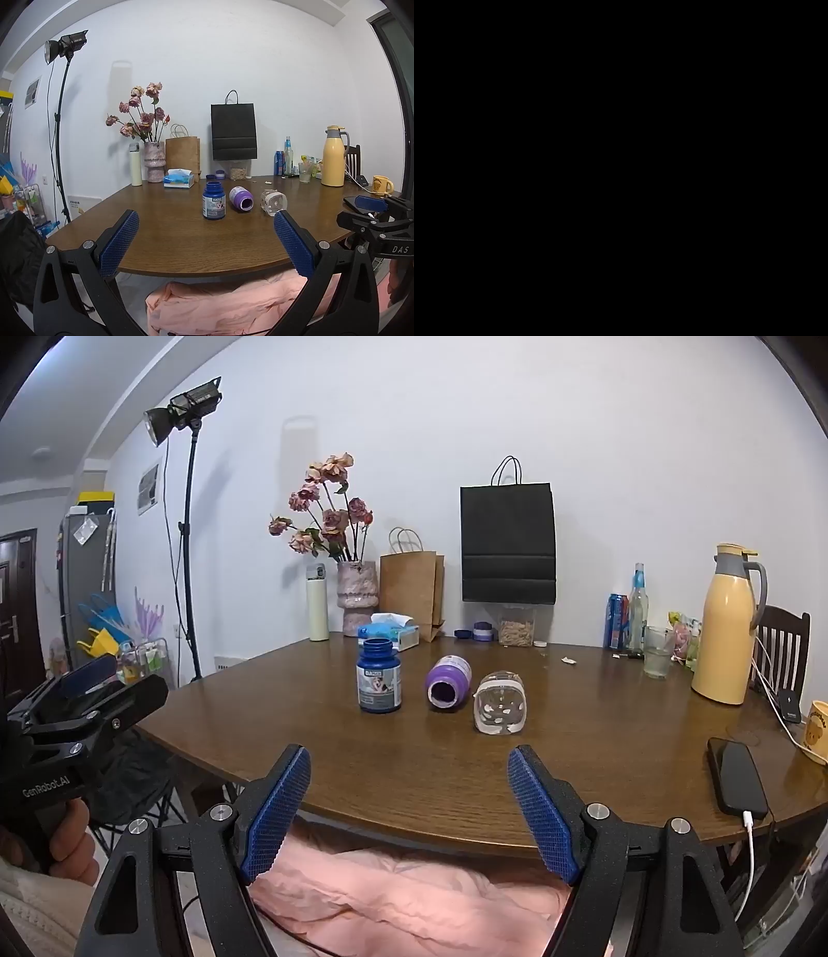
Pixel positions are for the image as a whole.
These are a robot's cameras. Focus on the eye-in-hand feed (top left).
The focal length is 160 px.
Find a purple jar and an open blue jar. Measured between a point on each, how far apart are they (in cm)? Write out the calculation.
Purple jar: pixel (241, 199), depth ≈ 44.4 cm
Open blue jar: pixel (214, 204), depth ≈ 41.0 cm
Difference in the image plane ≈ 8.4 cm
Depth difference = 44.4 - 41.0 = 3.4 cm
Distance = √(difference in the image plane² + depth difference²) = √(8.4² + 3.4²) = 9.1 cm
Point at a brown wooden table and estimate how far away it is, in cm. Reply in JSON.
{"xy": [181, 237], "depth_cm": 33.0}
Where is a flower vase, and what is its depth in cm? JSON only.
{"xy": [154, 161], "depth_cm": 87.6}
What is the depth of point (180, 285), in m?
0.31
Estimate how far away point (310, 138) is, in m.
1.02
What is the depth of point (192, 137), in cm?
92.1
